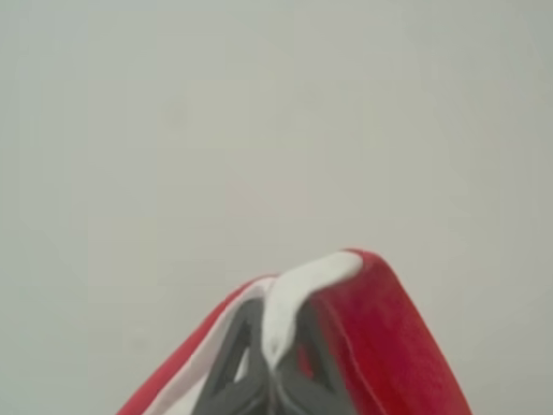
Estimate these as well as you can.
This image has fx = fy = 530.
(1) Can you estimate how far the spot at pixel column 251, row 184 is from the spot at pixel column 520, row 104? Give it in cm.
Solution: 21.6
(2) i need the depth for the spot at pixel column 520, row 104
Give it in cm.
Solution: 38.1
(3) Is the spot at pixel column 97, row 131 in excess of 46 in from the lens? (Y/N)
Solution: N.
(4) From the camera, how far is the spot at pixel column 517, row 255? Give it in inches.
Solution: 15.4
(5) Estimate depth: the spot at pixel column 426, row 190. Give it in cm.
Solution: 41.1
